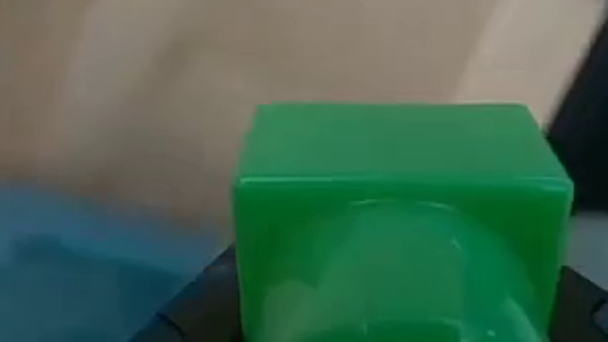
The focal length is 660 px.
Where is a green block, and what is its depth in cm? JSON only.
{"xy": [399, 288], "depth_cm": 5.3}
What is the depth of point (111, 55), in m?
0.17
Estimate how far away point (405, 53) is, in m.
0.20
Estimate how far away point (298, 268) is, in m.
0.06
